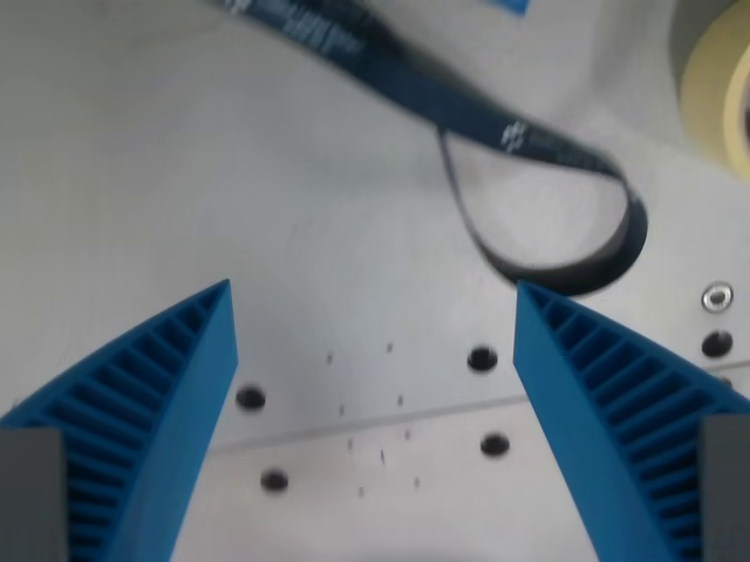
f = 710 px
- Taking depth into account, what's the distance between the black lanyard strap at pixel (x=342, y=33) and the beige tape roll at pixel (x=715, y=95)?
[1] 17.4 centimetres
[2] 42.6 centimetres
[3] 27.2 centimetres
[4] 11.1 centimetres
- [1]
